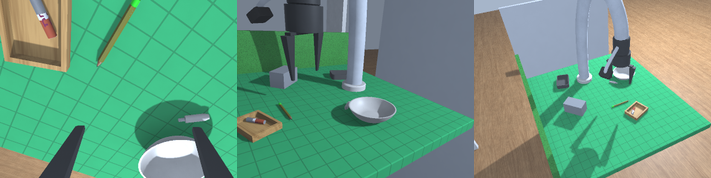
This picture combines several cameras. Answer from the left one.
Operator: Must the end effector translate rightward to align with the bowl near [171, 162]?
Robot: Yep
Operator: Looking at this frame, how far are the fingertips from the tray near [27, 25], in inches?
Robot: Around 6.8 inches
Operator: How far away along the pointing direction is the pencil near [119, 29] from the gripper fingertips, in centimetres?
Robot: Around 9.7 centimetres
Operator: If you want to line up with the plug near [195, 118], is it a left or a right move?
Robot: Right
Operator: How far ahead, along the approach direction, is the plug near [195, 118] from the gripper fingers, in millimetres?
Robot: Around 98 millimetres
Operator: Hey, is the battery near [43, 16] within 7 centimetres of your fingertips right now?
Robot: Nope
